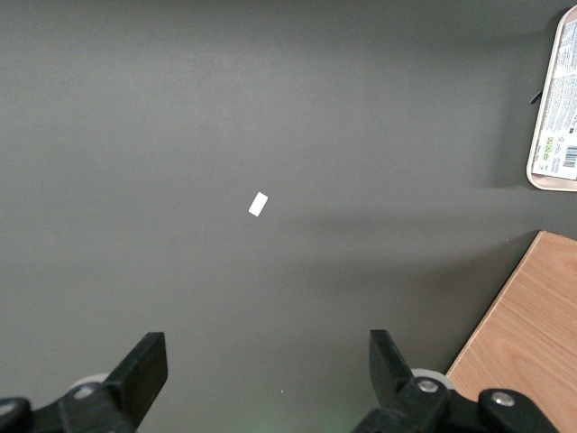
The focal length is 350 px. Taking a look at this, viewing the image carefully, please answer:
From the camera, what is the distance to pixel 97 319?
0.617m

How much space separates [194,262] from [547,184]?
57.8 centimetres

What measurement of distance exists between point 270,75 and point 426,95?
0.774 feet

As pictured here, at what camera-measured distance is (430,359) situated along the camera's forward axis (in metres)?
0.655

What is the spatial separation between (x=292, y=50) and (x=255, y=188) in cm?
21.2

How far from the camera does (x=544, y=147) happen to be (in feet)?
1.705

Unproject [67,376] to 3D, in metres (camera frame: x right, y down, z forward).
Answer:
(-0.422, 0.293, 0.654)

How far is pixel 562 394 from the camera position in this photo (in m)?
0.426

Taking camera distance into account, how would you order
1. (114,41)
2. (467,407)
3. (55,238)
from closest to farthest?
(467,407) → (114,41) → (55,238)

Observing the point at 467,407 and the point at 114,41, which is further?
the point at 114,41

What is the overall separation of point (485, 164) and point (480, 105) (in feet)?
0.299

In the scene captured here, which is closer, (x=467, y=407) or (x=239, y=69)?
(x=467, y=407)

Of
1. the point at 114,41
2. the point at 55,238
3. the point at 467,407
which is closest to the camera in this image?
the point at 467,407

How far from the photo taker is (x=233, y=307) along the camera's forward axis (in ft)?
2.018

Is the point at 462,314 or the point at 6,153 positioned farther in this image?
the point at 462,314

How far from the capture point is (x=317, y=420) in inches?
27.10

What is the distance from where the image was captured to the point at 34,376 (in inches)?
25.50

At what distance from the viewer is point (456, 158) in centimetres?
54.5

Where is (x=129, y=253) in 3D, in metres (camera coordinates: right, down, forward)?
(-0.271, 0.053, 0.585)

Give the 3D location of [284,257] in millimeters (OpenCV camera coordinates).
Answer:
(-11, 61, 590)

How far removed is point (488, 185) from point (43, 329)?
800 millimetres

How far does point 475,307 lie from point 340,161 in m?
0.360

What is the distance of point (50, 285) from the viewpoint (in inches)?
23.50
